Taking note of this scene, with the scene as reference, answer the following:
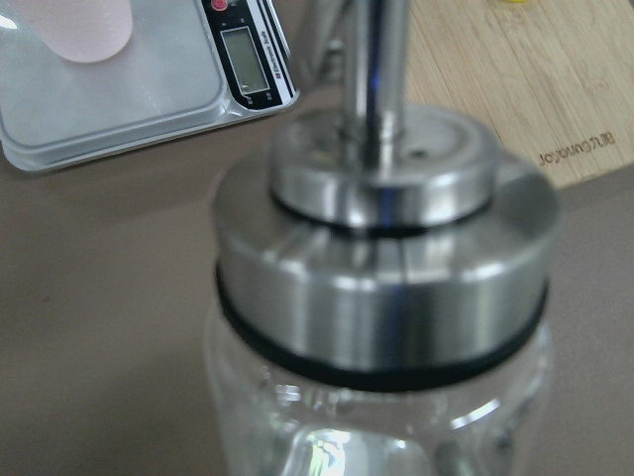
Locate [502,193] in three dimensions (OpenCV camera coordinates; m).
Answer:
(0.137, -0.032, 0.341)

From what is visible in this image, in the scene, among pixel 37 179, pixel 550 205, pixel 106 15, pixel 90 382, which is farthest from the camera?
pixel 550 205

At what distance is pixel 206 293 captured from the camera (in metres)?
0.312

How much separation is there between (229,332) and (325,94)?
19.5 cm

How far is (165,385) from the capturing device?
29.5cm

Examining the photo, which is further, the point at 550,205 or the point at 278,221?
the point at 550,205

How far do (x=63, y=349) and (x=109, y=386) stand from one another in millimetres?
38

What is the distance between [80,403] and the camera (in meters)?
0.286

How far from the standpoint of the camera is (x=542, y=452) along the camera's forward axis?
31.1 centimetres

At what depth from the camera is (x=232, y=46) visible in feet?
1.099

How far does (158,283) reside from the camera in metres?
0.310

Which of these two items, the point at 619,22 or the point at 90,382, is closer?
the point at 90,382

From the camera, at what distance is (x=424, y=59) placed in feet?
1.175

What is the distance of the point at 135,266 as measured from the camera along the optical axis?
1.018 feet

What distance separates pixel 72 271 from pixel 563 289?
1.144 feet

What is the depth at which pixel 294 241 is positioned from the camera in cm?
27.3

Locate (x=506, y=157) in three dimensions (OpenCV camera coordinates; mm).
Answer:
(142, -60, 344)

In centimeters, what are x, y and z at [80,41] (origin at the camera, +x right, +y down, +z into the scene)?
(-14.1, -11.6, 27.2)

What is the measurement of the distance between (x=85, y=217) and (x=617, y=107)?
16.32 inches

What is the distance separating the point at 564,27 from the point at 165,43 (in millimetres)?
320

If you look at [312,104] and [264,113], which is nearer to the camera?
[264,113]

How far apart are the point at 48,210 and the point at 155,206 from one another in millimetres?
71

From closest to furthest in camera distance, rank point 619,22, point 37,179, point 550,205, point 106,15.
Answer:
point 106,15 < point 37,179 < point 550,205 < point 619,22
